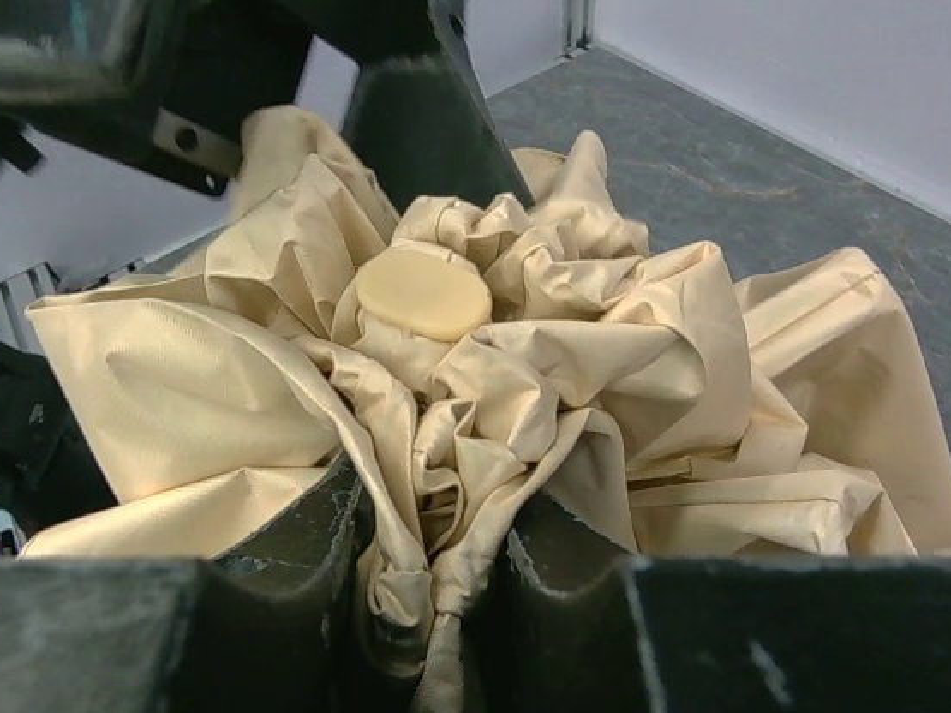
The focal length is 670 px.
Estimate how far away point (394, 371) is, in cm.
10.6
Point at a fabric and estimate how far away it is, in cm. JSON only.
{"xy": [698, 412], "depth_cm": 11.7}
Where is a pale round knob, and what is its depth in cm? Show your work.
Location: (415, 292)
Endpoints: (358, 271), (489, 318)
Apparent size = √((489 - 358)² + (318 - 271)²) = 139 px
True size ≈ 2.4 cm
Depth = focal length · true size / apparent size = 670 · 2.4 / 139 = 11.6 cm
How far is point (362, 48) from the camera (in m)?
0.186
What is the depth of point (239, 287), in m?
0.126
